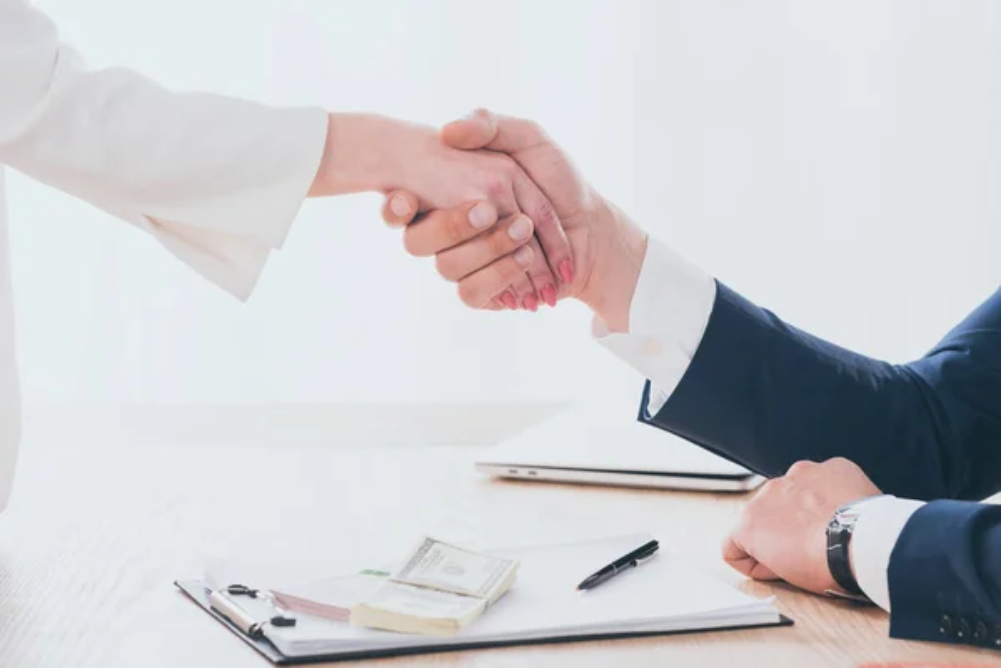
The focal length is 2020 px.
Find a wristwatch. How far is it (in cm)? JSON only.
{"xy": [843, 545], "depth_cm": 124.7}
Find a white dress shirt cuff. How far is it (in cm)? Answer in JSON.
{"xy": [663, 321], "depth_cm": 153.0}
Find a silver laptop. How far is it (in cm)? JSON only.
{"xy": [613, 455], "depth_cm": 165.6}
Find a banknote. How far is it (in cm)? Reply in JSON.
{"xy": [456, 570], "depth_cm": 124.8}
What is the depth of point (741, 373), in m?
1.518
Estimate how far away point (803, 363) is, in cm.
154.5
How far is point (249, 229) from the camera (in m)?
1.448
